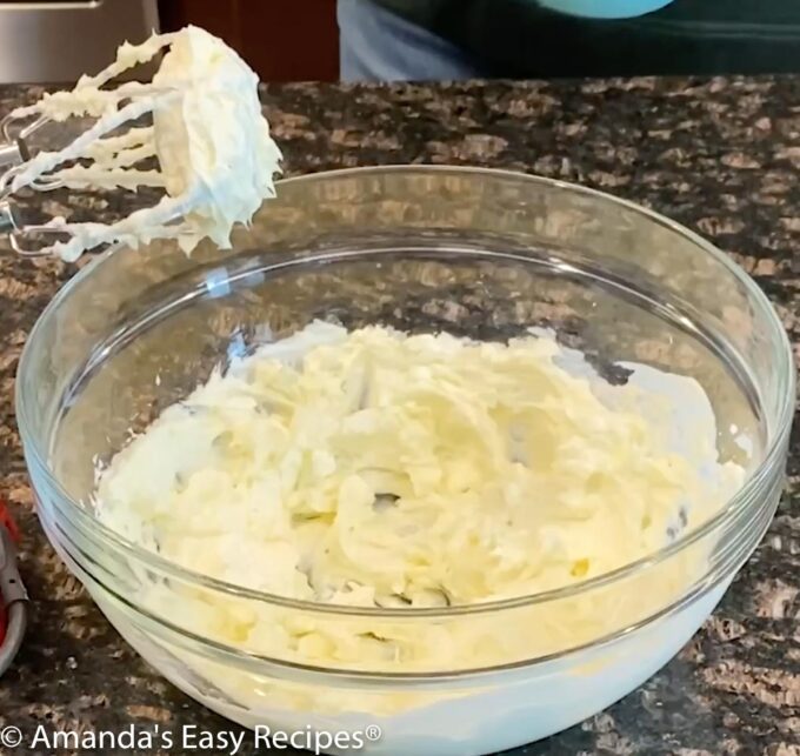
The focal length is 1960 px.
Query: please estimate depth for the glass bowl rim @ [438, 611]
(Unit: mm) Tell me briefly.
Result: Relative to the camera, the glass bowl rim @ [438, 611] sits at a depth of 575 mm.
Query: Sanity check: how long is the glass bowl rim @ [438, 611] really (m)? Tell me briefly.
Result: Tip to tip, the glass bowl rim @ [438, 611] measures about 0.240 m.
